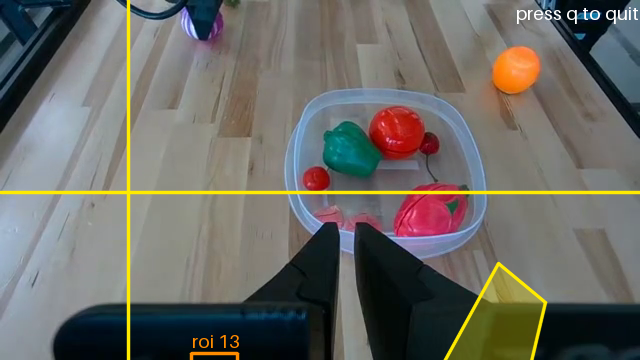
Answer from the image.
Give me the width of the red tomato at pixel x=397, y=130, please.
about 5.4 cm
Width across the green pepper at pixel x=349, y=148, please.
about 4.7 cm
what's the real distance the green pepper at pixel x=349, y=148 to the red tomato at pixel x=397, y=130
about 5.0 cm
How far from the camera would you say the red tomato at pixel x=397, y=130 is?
about 31.0 cm
